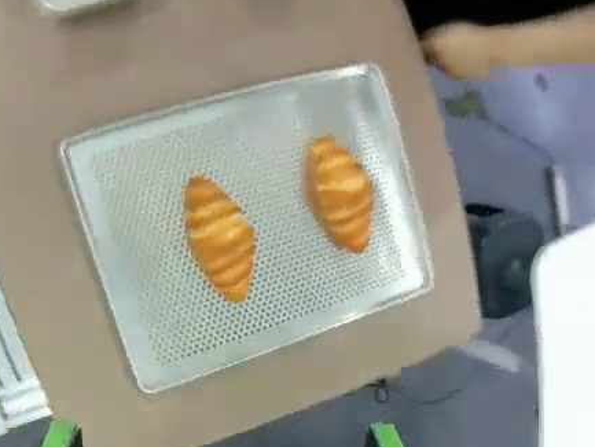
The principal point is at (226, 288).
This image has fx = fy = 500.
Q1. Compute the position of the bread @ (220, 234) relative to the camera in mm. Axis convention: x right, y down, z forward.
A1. (-6, -57, 523)

